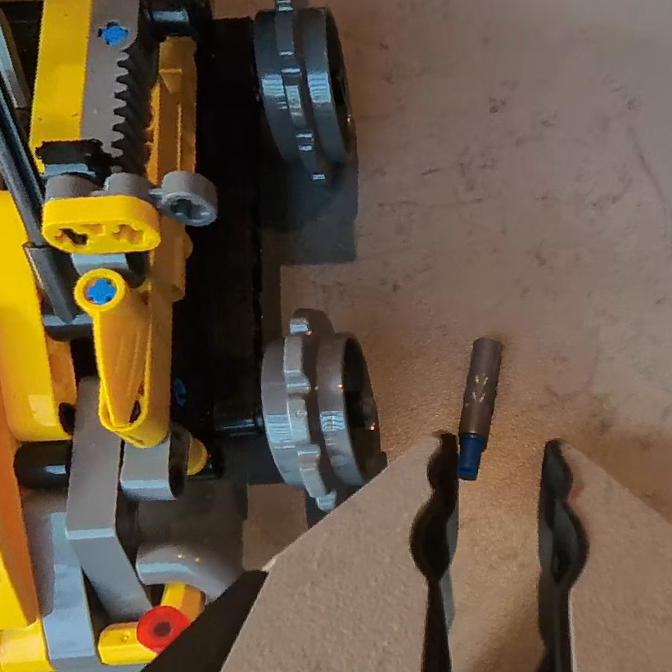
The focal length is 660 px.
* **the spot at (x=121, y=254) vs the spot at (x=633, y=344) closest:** the spot at (x=121, y=254)
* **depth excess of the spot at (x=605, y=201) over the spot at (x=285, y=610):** 9.1 centimetres
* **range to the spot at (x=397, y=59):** 20.8 centimetres
